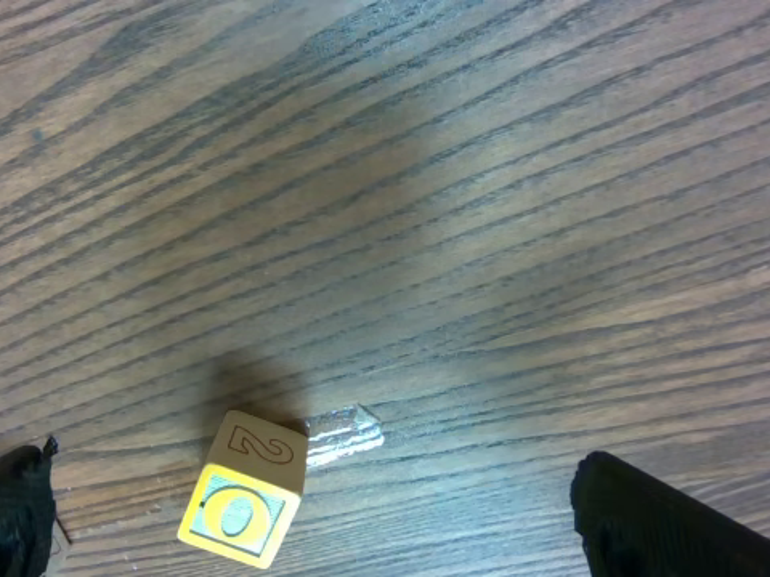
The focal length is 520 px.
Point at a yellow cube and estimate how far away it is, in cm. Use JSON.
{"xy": [246, 496], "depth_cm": 14.9}
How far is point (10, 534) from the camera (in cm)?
8.1
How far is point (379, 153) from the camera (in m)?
0.15
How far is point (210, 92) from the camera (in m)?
0.14
